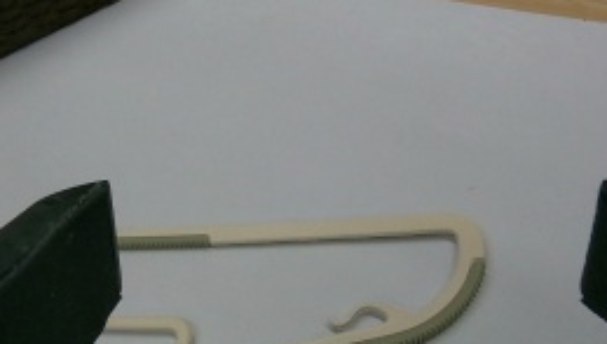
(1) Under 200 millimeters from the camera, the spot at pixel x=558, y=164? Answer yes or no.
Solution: No.
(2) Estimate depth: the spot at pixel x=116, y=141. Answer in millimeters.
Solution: 341
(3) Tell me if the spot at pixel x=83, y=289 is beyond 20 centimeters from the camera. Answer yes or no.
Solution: No.
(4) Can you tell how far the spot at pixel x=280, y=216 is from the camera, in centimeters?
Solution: 27.1
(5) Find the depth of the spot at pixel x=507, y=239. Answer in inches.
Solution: 9.5
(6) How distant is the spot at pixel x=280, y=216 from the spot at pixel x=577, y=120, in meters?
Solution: 0.187
